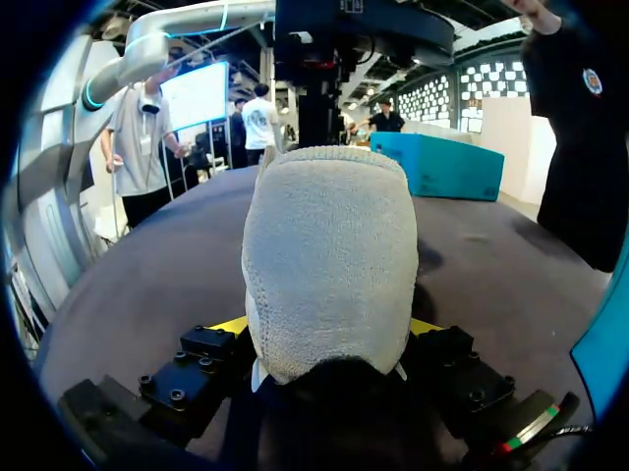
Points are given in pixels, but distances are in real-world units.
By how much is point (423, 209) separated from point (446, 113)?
6.589 metres

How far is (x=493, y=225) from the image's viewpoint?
0.972 feet

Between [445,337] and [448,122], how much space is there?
679.0cm

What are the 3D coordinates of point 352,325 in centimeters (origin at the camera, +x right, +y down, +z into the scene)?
(0.8, 2.9, 6.6)

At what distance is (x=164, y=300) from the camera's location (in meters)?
0.152

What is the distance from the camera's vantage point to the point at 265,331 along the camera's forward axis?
0.072m

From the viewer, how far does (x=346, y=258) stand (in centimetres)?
7.0

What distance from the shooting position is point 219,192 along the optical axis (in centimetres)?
49.1

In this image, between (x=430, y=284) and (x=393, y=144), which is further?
(x=393, y=144)

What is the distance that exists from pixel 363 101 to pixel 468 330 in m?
7.531

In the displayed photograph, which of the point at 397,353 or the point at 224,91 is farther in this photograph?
the point at 224,91

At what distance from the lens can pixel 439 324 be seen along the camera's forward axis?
5.30 inches

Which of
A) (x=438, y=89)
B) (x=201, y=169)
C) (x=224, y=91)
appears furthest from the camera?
(x=438, y=89)

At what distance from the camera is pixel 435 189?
1.359 feet

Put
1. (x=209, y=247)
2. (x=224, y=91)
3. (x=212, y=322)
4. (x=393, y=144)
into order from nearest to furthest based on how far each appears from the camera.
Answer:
(x=212, y=322) < (x=209, y=247) < (x=393, y=144) < (x=224, y=91)

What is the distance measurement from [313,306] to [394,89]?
8.243 m

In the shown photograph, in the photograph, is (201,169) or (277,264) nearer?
(277,264)

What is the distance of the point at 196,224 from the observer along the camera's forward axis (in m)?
0.313

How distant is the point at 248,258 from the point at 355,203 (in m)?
0.045

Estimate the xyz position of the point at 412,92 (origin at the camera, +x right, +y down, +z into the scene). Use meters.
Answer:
(2.964, -5.233, 5.466)

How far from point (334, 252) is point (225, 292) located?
0.145 meters

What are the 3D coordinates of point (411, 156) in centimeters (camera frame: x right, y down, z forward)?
(18.6, -18.9, 40.9)

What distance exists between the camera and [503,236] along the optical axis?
25.7 centimetres
